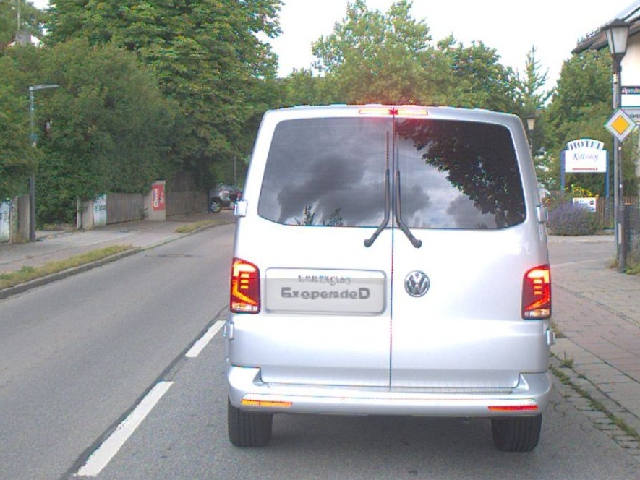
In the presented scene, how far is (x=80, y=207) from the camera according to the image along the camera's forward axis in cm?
3699

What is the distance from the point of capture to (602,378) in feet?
31.4

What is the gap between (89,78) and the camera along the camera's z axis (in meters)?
36.2

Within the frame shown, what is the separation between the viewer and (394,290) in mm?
6093

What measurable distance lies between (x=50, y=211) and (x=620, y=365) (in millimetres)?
29429

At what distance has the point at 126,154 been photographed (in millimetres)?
42072

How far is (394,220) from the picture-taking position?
616cm

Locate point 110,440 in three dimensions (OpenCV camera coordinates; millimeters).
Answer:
(-1270, 1159, 7163)

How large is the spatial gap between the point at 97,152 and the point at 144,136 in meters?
7.34

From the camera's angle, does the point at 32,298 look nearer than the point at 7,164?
Yes

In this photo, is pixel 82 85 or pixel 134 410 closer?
pixel 134 410

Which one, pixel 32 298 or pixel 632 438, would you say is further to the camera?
pixel 32 298

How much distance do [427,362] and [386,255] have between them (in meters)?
0.58

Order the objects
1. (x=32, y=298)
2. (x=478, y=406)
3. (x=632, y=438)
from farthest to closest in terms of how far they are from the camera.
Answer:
1. (x=32, y=298)
2. (x=632, y=438)
3. (x=478, y=406)

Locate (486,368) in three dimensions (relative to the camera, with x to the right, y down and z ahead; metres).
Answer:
(0.88, 0.64, 6.17)

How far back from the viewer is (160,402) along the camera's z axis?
8464 mm

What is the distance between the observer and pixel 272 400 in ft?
20.3

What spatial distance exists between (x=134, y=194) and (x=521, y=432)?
39.3 metres

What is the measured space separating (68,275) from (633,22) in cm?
3093

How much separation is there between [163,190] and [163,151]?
61.7 inches

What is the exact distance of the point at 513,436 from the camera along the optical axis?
6163mm

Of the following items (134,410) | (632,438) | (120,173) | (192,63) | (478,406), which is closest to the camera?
(478,406)

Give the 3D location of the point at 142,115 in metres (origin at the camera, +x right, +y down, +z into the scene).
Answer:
(-6.20, -4.17, 40.83)
